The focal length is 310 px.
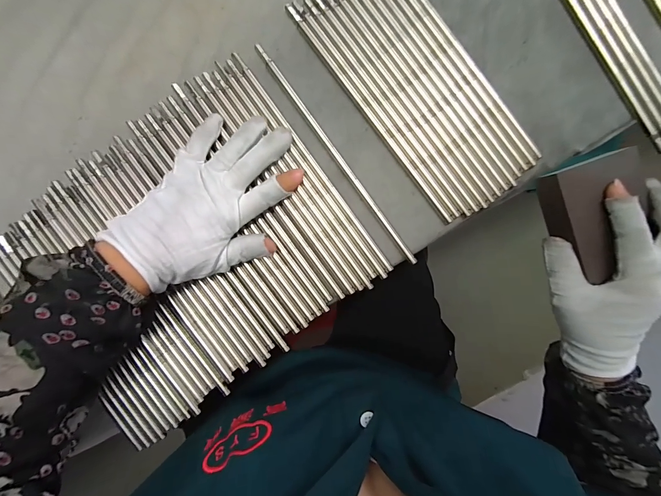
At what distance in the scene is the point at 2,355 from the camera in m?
0.182

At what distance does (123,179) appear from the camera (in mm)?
285

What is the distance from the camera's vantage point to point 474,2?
27.2cm

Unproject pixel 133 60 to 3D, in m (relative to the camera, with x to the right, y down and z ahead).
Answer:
(-0.181, -0.171, 0.285)

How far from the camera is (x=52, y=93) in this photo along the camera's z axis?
291 millimetres

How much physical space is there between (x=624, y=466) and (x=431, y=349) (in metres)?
0.206

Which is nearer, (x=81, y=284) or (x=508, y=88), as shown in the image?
(x=81, y=284)

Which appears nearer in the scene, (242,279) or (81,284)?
(81,284)

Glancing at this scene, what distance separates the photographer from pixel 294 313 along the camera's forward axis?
28.0 cm

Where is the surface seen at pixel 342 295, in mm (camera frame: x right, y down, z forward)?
(10, 42, 277)

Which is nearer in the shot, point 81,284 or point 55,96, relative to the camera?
point 81,284

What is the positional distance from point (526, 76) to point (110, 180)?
15.05 inches

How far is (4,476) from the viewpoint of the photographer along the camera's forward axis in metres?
0.179

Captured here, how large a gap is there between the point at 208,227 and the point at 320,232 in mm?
93

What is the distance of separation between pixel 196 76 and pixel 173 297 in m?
0.200

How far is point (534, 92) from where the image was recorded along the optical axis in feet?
0.887

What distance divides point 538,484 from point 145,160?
0.385 metres

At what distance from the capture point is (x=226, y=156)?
10.38 inches

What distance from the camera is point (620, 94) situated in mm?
271

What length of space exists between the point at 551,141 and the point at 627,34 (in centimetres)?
11.2

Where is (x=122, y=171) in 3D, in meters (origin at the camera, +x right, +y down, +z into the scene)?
(-0.190, -0.070, 0.284)
